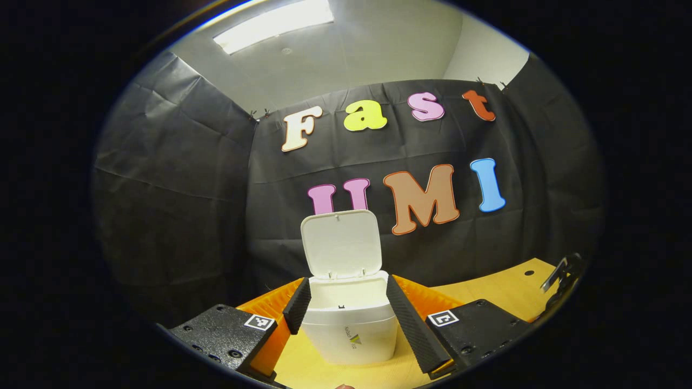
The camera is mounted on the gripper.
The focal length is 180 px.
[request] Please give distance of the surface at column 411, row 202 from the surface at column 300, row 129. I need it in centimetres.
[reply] The straight-line distance between the surface at column 411, row 202 and the surface at column 300, row 129 is 78.1 centimetres.
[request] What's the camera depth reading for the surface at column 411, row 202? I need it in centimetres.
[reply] From the lens, the surface at column 411, row 202 is about 72.9 centimetres away.
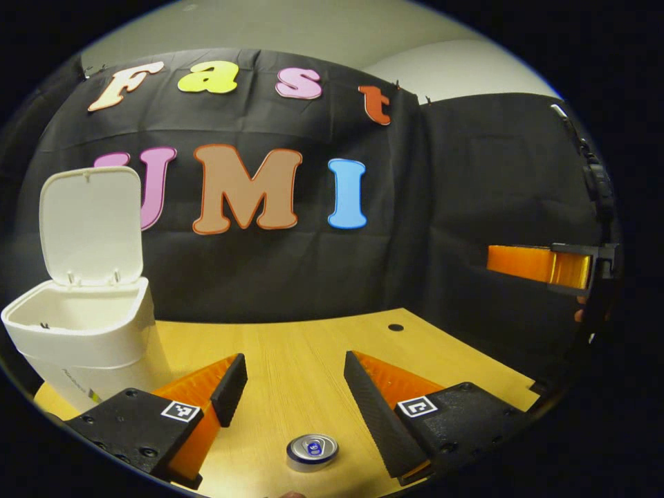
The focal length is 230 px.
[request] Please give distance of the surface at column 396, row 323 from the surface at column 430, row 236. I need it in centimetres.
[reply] The straight-line distance between the surface at column 396, row 323 and the surface at column 430, row 236 is 45.9 centimetres.
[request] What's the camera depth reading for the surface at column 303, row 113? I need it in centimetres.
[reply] From the lens, the surface at column 303, row 113 is about 65.2 centimetres away.
